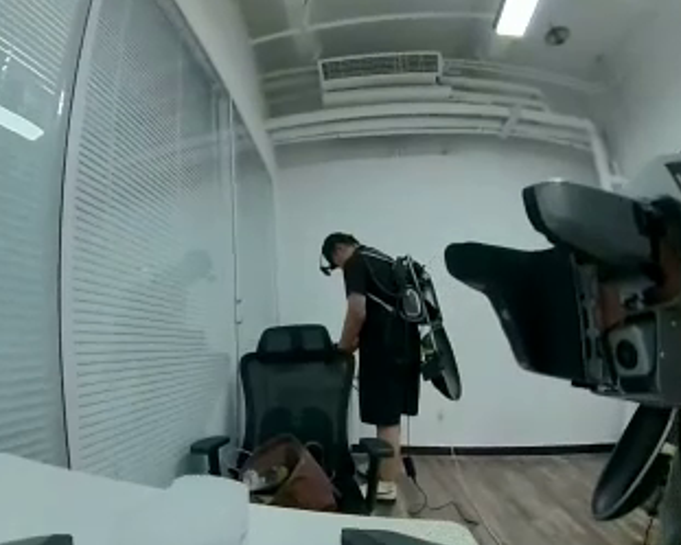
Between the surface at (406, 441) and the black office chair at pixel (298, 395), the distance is 1.67 meters.
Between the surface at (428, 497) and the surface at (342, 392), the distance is 1.14 meters.
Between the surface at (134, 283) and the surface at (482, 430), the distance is 2.84 meters.
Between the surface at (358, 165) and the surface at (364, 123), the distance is 0.41 meters.
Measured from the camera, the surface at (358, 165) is 3.12 meters away.
